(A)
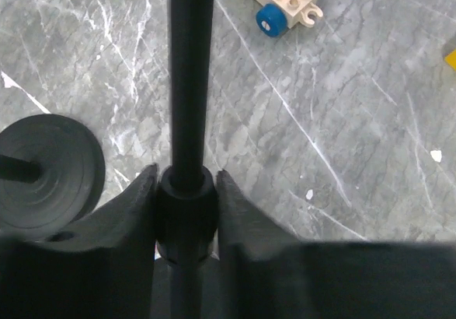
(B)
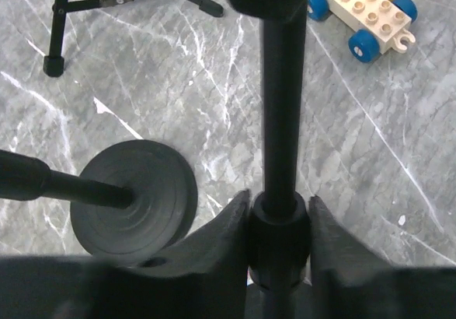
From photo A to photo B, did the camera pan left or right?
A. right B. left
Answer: B.
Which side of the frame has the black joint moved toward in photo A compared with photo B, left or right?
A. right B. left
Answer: B.
